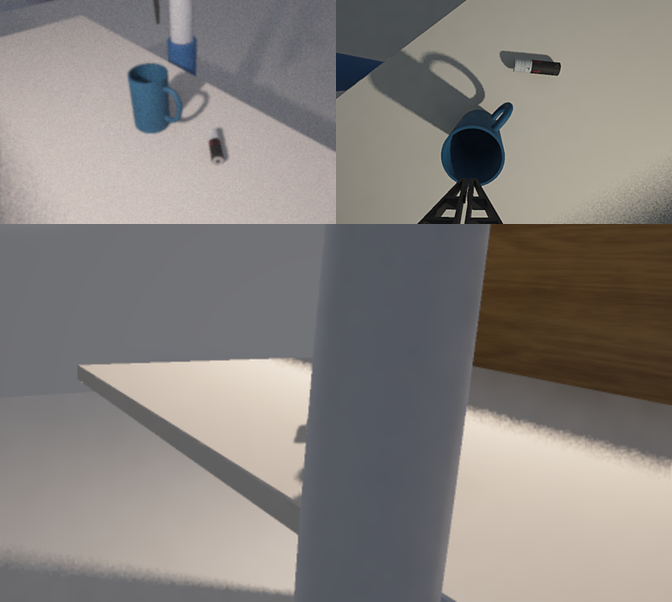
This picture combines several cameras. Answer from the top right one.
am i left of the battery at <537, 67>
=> yes
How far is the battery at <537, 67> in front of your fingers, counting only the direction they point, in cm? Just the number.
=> 18
